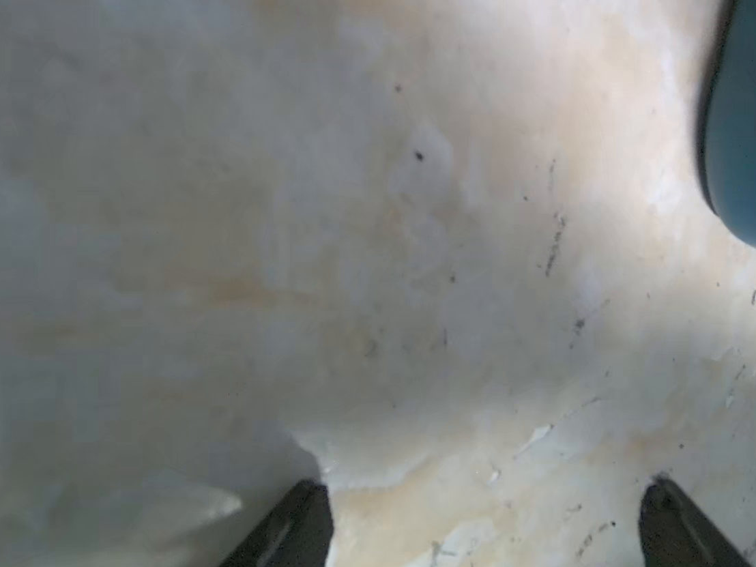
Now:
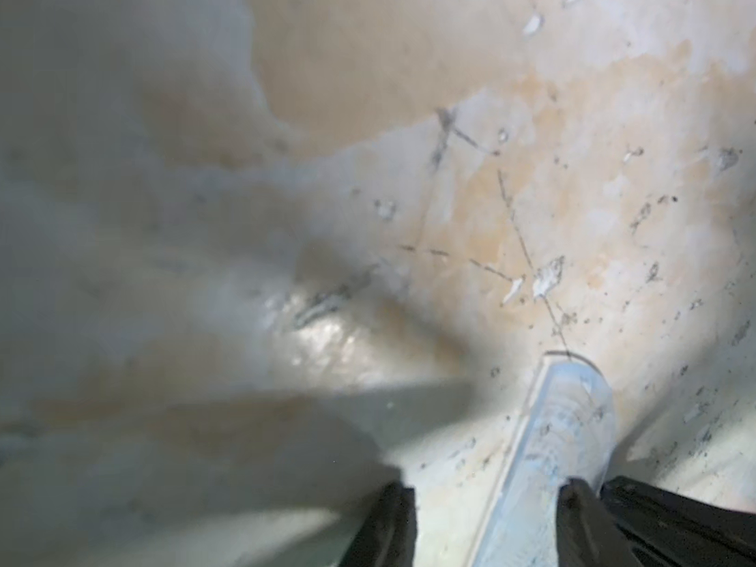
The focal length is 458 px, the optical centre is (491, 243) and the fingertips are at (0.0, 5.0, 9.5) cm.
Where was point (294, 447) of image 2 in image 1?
out of view
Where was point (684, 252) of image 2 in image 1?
[628, 555]
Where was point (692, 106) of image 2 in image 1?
[619, 463]
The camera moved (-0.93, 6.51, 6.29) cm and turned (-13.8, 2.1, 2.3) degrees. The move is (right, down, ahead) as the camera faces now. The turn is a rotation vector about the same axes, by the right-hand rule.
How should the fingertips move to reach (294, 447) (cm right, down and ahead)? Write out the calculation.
Same point in image 1: out of view, so can't triangulate
Depth ≈ 7.7 cm
Right of the camera ≈ -3.3 cm
Down from the camera ≈ 3.2 cm
From the fingertips = (right, down, depth) - fingertips = (-3.3, 3.2, 7.7) - (0.0, 5.0, 9.5) = (-3.3, -1.8, -1.8) cm
Between the fingers? no
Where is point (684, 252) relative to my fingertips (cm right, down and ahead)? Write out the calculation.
Same point in image 1: (628, 555)
Lens distortion: small, but non-square pixels can throw off triangulation
Depth ≈ 14.4 cm
Right of the camera = (x - centre x) × depth / focal length = (684 - 491) × 14.4 / 458 = 6.1 cm
Down from the camera = (y - centre y) × depth / focal length = (252 - 243) × 14.4 / 458 = 0.3 cm
From the fingertips = (right, down, depth) - fingertips = (6.1, 0.3, 14.4) - (0.0, 5.0, 9.5) = (6.1, -4.7, 4.9) cm
Between the fingers? no
